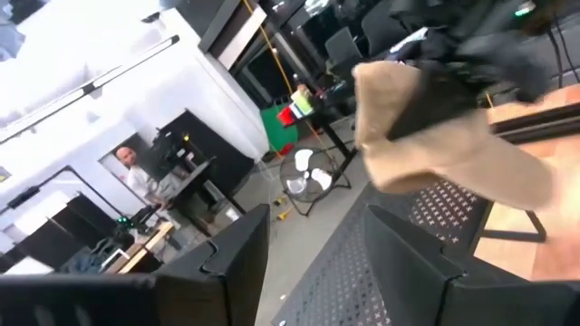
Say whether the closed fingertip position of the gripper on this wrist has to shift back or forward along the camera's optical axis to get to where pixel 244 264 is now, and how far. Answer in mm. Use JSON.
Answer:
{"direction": "back", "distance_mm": 41}

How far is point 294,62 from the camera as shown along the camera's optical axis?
141.68 inches

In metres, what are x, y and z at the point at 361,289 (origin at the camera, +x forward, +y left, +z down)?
(0.375, -0.088, 0.159)

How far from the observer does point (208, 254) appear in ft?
0.218

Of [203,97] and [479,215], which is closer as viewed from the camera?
[479,215]

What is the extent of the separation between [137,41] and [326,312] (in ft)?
14.020

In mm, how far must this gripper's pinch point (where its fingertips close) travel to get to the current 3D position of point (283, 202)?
3072

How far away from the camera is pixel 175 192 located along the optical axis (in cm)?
275.6

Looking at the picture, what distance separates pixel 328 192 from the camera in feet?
8.487

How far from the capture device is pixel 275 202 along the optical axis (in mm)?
3234

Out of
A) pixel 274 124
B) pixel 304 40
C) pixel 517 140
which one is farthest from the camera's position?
pixel 274 124

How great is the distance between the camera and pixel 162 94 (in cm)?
382.8

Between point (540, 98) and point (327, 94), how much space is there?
2.506 m

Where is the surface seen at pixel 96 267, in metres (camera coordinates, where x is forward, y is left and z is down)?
(2.239, 1.515, 0.786)

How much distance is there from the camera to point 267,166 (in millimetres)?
4290

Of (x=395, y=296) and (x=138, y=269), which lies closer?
(x=395, y=296)

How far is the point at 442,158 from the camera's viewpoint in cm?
18.8

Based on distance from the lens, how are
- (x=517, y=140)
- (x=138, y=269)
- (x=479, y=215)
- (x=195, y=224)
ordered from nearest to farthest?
1. (x=479, y=215)
2. (x=517, y=140)
3. (x=138, y=269)
4. (x=195, y=224)

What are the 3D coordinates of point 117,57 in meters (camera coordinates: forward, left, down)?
(3.650, 2.204, -1.365)

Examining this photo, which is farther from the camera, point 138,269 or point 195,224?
point 195,224

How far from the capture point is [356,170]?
2.709m

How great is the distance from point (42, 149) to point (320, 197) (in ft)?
9.795

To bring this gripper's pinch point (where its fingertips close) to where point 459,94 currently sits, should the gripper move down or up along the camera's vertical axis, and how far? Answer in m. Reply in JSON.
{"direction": "up", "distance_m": 0.065}

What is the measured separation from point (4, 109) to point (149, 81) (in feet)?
4.712

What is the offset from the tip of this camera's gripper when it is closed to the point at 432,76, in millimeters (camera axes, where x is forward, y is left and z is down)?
(73, -78, -75)

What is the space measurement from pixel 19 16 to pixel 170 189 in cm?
203.3

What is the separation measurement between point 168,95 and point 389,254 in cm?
424.0
